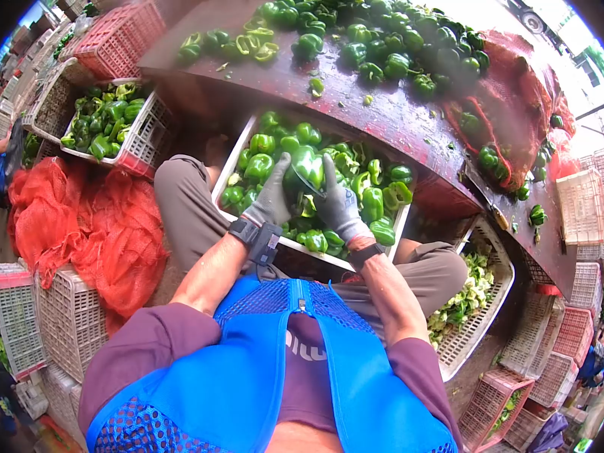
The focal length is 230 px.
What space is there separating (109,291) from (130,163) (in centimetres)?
47.2

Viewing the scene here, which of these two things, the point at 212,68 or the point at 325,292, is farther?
the point at 212,68

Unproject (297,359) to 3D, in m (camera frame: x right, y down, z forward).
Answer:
(-0.005, 0.138, 0.215)

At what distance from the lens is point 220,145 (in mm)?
893

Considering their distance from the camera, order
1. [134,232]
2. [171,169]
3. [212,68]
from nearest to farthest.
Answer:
[171,169]
[212,68]
[134,232]

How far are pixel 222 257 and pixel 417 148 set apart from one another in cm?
55.8

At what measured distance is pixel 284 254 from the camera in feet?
2.967

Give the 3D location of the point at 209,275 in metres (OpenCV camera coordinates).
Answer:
(-0.147, 0.077, 0.345)

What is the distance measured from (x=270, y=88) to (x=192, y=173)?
314 mm

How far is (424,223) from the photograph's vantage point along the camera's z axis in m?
0.864

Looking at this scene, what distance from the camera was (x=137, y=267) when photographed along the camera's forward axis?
0.731 metres

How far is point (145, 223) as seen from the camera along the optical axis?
791 mm

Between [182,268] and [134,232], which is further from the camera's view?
[134,232]

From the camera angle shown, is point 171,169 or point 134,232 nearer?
point 171,169

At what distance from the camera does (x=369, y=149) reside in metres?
0.608

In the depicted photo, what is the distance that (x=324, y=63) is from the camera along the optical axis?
57.8 centimetres

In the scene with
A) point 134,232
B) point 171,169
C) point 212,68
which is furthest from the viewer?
point 134,232

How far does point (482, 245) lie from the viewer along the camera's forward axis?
0.684m

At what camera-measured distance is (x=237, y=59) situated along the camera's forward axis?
552 millimetres

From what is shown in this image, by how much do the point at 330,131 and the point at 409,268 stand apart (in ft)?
1.398

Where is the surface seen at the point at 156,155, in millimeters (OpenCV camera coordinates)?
(-594, -302, 792)

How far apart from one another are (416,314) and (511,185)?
2.047ft

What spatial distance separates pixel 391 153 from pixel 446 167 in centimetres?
16.8
